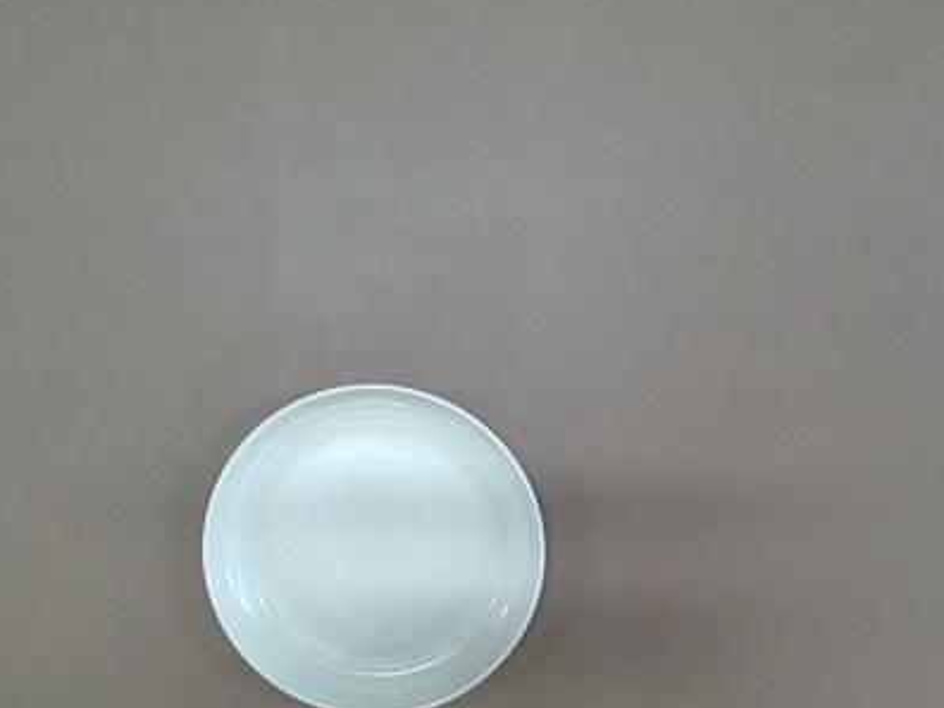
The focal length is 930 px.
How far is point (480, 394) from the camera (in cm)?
55.1
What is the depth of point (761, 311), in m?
0.549
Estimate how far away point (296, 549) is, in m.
0.557
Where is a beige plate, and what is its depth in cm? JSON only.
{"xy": [373, 551], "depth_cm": 55.9}
